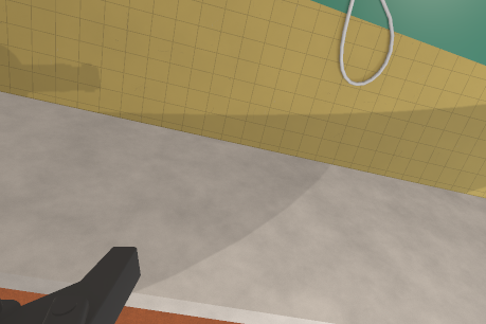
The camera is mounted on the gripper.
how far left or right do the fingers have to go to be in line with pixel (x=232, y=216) 8.4 cm to the left.
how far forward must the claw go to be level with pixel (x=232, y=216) Roughly 35.6 cm.
